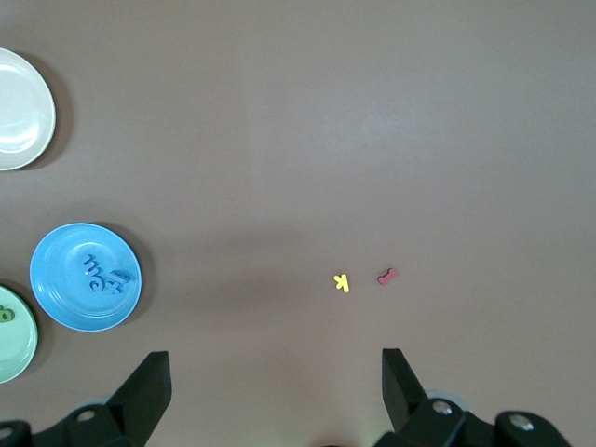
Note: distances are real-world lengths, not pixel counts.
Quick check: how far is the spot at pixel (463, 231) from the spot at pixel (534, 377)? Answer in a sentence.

I'd say 31.4cm.

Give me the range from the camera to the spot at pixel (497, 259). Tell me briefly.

Around 63.5cm.

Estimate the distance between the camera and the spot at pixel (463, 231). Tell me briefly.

Roughly 62.9cm.

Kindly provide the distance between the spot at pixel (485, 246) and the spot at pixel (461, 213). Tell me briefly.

Around 7.4cm.

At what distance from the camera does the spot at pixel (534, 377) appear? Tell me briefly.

66.5cm.

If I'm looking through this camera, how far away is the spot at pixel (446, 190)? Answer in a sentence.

I'd say 62.0cm.

